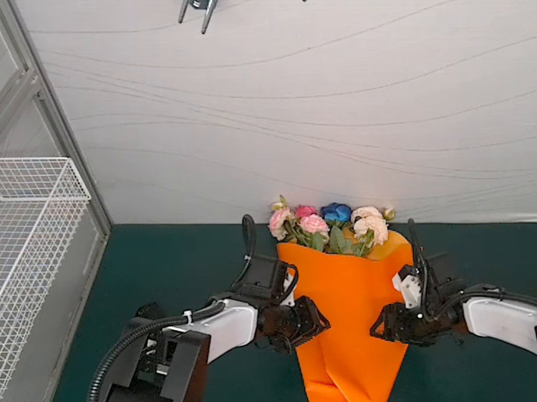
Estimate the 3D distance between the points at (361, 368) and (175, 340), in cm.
47.9
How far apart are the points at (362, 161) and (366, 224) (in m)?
0.14
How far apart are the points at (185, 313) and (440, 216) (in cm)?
82.0
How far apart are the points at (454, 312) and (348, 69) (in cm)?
50.3
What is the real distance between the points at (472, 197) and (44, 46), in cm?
91.6
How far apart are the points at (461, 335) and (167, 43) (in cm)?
71.5
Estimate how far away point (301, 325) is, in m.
0.91
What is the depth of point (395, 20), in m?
0.90
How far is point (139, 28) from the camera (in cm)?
91.7
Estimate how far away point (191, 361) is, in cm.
54.4
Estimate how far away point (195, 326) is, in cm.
60.4
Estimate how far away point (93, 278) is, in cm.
115.3
